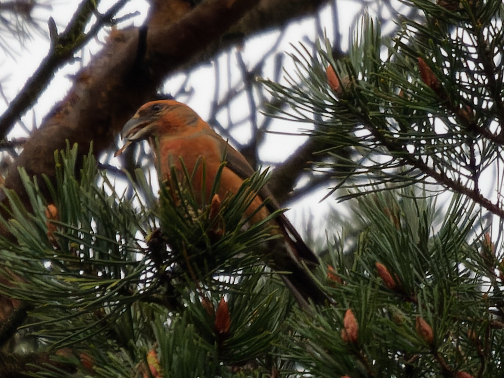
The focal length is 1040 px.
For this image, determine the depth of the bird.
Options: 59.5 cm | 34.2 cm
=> 59.5 cm
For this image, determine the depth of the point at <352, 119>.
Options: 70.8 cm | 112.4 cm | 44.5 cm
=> 44.5 cm
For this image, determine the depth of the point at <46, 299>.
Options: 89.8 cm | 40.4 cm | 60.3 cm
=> 40.4 cm
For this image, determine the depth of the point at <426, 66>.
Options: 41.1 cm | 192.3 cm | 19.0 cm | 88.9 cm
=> 41.1 cm
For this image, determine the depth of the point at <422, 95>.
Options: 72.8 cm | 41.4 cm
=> 41.4 cm
